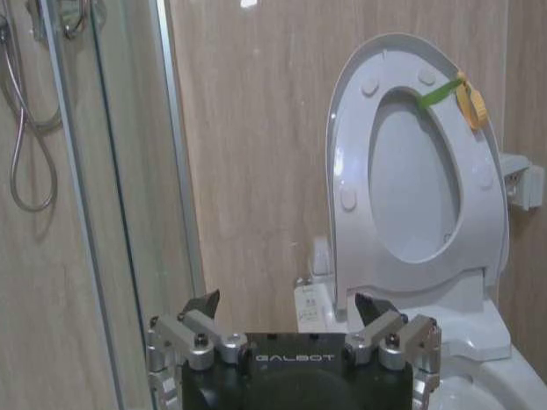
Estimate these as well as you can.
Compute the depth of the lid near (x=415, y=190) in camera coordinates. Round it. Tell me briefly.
Roughly 69 cm.

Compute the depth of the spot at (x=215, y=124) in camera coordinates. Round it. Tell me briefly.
Roughly 95 cm.

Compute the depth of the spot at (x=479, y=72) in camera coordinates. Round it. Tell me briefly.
Roughly 94 cm.

